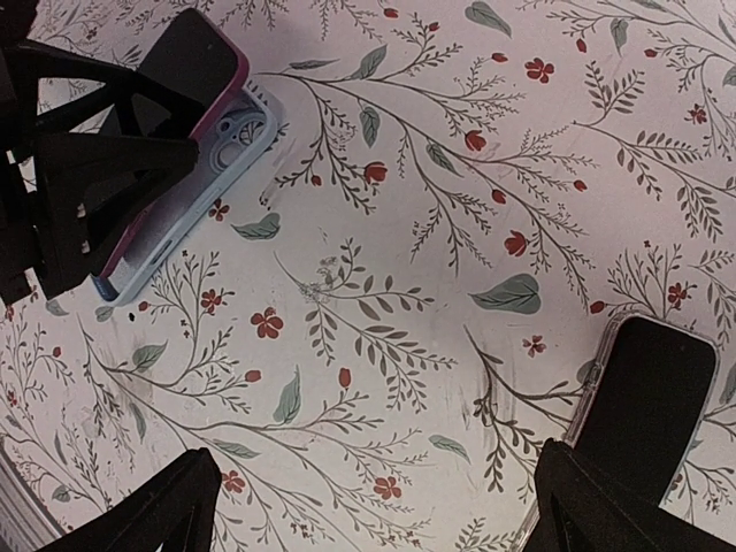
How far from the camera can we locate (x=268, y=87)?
8.06 inches

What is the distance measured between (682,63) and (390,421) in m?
0.278

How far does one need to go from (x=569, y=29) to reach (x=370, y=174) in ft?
0.499

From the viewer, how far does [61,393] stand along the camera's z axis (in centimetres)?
21.6

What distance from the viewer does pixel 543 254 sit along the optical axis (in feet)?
0.577

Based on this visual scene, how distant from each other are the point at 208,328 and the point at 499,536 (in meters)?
0.193

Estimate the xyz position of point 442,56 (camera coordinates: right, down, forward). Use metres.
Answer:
(0.040, -0.119, 0.191)

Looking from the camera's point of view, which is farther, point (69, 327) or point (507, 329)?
point (69, 327)

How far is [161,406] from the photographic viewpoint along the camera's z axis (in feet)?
0.659

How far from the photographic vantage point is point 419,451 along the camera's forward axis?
7.01 inches

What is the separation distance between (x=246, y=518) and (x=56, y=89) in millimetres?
370

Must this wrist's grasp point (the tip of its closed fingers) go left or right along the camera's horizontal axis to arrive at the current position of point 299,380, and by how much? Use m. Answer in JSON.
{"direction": "left", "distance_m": 0.037}

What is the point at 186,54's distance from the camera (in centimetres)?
15.2

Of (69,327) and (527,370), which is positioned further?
(69,327)

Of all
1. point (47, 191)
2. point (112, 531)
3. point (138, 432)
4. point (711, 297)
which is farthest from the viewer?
point (138, 432)

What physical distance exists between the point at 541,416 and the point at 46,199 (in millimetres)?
224

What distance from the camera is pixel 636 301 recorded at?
6.55 inches

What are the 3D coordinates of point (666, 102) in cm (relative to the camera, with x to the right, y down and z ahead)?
(17.4, -10.0, 16.9)

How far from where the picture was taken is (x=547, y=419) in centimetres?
17.0

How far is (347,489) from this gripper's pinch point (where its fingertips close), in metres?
0.107

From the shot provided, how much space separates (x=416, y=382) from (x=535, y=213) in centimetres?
10.0

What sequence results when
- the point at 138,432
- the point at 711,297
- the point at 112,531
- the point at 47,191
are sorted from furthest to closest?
the point at 138,432, the point at 711,297, the point at 47,191, the point at 112,531

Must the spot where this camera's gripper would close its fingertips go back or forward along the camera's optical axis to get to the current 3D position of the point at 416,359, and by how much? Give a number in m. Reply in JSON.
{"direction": "forward", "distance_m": 0.088}

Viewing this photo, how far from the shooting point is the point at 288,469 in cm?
18.7

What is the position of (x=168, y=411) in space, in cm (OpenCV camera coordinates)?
(-11.8, 8.1, 20.0)

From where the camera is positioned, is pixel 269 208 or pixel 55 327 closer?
pixel 269 208

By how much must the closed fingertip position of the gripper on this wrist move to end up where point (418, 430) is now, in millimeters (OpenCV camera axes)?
(22, 24, 86)
